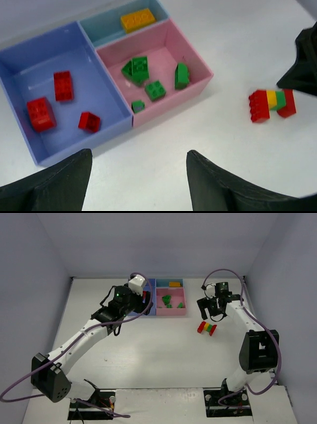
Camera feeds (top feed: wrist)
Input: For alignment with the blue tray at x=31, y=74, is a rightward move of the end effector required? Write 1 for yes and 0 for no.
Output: 0
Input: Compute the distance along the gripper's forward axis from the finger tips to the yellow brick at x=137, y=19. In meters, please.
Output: 0.362 meters
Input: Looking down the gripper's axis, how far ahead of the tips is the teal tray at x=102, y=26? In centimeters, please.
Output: 35.6 centimeters
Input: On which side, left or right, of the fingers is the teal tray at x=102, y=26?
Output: Left
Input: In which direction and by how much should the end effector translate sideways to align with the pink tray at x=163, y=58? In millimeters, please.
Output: 44 millimeters right
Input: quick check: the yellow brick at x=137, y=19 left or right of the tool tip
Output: Left
